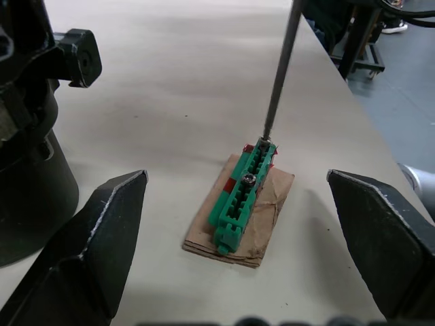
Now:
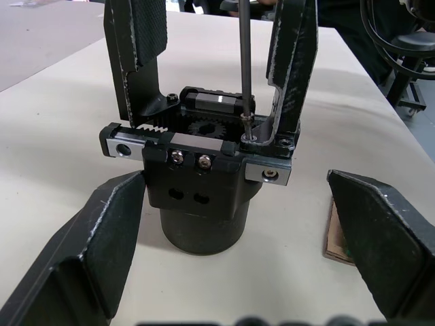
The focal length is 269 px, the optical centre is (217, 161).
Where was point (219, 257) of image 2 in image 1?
[16, 267]
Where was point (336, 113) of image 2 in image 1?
[256, 61]
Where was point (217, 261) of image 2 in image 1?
[10, 273]
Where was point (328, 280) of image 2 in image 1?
[178, 286]
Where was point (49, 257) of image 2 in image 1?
on the gripper
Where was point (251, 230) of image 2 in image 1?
hidden
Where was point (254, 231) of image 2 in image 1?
hidden
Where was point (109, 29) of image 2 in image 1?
out of view
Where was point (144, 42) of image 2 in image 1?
out of view
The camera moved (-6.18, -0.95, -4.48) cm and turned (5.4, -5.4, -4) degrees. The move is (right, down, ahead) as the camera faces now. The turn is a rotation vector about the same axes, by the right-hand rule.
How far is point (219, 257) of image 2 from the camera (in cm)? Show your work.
Same point in image 1: (16, 267)
Lens distortion: small
With the camera's turn undone = (16, 267) rotated by (-5.4, 5.4, 4) degrees = (39, 276)
Parallax in x = 39 - 219 = -180 px
Pixels from centre = 39 - 217 = -178 px
Depth = (focal length * move right - pixels from centre * move ahead) / parallax = (269 * (-6.18) - (-178) * (-4.48)) / (-180) = (-1662.42 - 797.44) / (-180) = -2459.86 / (-180) = 13.7 cm
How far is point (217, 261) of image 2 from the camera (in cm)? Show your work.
Same point in image 1: (10, 273)
Lens distortion: small
With the camera's turn undone = (10, 273) rotated by (-5.4, 5.4, 4) degrees = (33, 281)
Parallax in x = 33 - 217 = -184 px
Pixels from centre = 33 - 217 = -184 px
Depth = (focal length * move right - pixels from centre * move ahead) / parallax = (269 * (-6.18) - (-184) * (-4.48)) / (-184) = (-1662.42 - 824.32) / (-184) = -2486.74 / (-184) = 13.5 cm
